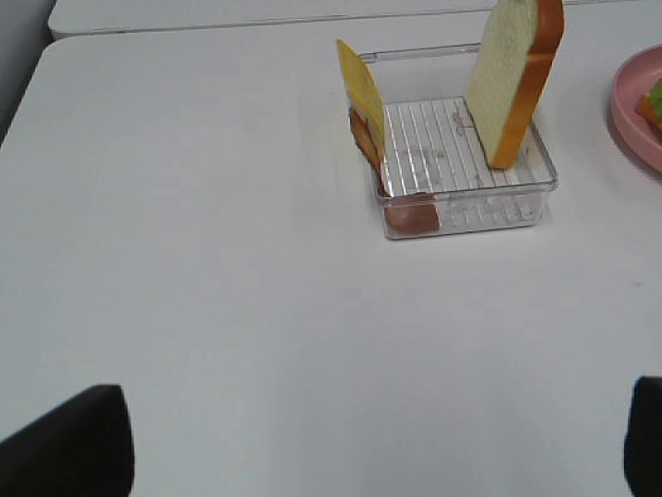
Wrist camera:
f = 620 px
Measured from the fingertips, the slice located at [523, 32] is 41.3 centimeters away.
